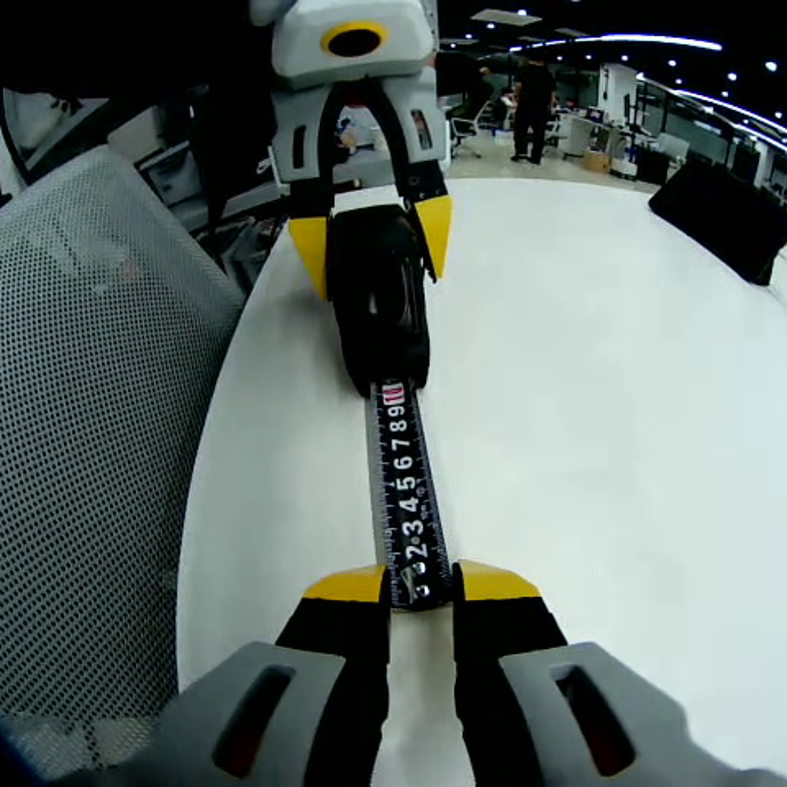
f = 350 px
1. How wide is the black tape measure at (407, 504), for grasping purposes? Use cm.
Approximately 2.4 cm.
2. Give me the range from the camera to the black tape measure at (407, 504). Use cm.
Approximately 13.7 cm.
